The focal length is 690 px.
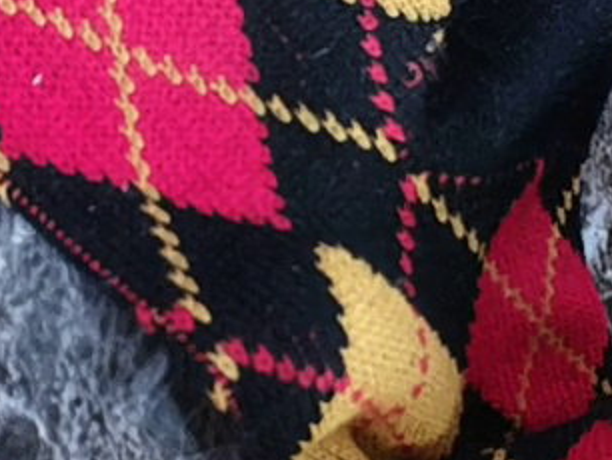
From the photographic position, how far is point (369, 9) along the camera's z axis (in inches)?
3.32

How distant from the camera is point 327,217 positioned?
0.087 meters

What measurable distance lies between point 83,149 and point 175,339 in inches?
0.97

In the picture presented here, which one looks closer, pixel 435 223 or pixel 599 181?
pixel 435 223

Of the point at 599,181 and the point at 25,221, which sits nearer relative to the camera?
the point at 25,221

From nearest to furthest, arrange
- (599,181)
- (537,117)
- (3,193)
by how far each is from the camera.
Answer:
(3,193) < (537,117) < (599,181)

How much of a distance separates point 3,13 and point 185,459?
0.061 m

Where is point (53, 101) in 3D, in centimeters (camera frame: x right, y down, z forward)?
(-2.8, -1.4, 7.2)

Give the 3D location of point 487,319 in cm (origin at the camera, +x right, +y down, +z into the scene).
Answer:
(2.7, 1.4, 10.1)

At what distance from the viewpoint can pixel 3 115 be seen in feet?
0.231

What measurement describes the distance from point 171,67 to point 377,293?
3.7cm

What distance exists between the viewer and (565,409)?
0.107 metres

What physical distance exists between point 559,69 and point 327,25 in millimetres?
37

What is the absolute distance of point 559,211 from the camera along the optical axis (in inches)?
4.26

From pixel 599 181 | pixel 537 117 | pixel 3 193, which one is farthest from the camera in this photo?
pixel 599 181

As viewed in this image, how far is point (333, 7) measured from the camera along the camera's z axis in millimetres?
83

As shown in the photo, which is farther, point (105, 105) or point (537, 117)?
point (537, 117)

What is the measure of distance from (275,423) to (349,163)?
1.34 inches

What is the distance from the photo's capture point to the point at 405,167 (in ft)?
0.296

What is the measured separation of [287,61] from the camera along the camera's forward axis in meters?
0.083

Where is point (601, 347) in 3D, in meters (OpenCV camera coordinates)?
(0.051, 0.021, 0.111)

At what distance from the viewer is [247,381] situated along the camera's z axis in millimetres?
79
